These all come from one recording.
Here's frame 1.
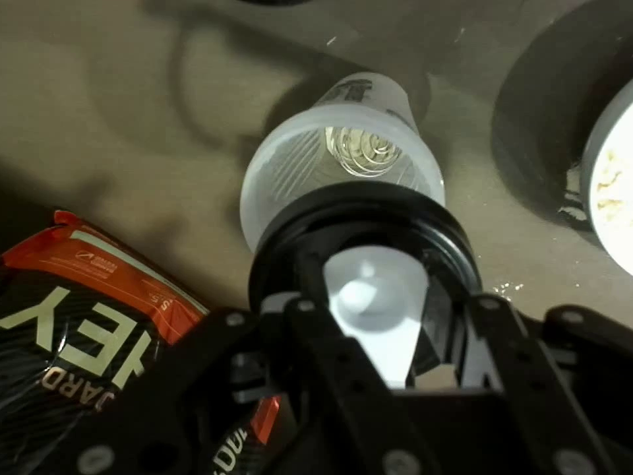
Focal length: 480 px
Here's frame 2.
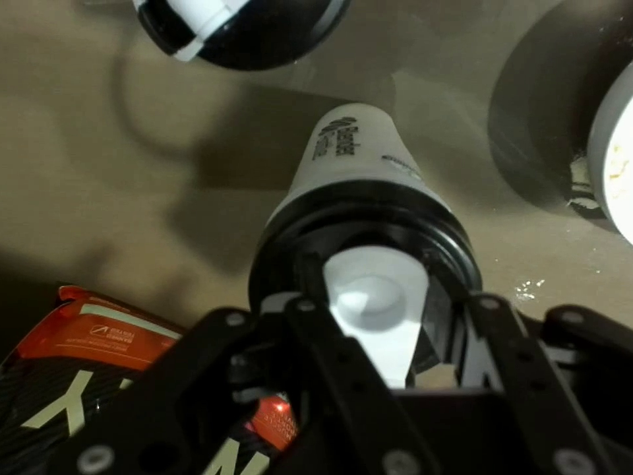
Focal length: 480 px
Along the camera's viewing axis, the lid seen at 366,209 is 6.7 inches out.
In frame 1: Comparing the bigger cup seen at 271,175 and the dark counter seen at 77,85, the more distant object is the dark counter.
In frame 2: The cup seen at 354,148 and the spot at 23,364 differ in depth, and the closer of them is the cup seen at 354,148.
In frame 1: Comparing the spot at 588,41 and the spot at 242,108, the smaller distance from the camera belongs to the spot at 588,41.
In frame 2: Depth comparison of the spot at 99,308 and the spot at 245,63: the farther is the spot at 99,308.
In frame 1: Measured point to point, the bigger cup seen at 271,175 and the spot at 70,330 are 8.8 inches apart.
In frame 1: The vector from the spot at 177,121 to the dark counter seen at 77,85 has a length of 3.7 inches.
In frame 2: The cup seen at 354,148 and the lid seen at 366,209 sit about 2.9 inches from each other.
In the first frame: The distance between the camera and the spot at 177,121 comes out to 15.9 inches.
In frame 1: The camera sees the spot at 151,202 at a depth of 17.5 inches.
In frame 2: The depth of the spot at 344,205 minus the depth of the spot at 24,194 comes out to -9.4 inches.
